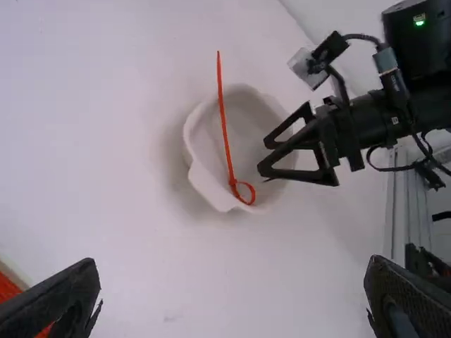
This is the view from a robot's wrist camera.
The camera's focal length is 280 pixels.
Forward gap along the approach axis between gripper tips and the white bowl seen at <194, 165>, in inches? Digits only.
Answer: 7.2
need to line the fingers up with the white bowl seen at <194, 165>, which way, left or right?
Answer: left
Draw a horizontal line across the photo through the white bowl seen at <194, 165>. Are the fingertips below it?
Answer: yes
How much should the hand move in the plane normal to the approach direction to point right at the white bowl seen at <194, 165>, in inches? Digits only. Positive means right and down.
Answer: [-1.5, 1.8]
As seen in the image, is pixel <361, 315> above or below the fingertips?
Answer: below
